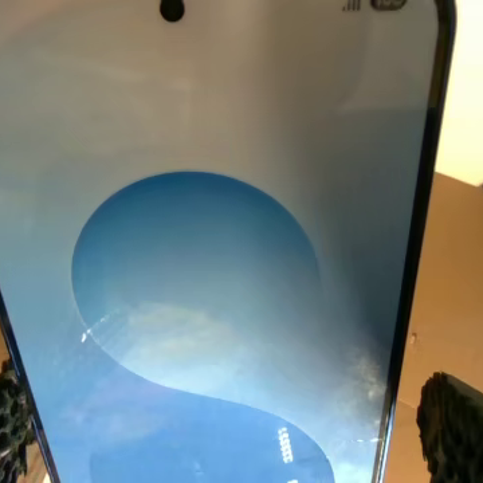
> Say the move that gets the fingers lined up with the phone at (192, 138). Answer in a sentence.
Shift 0.5 centimetres to the left and 5.7 centimetres up.
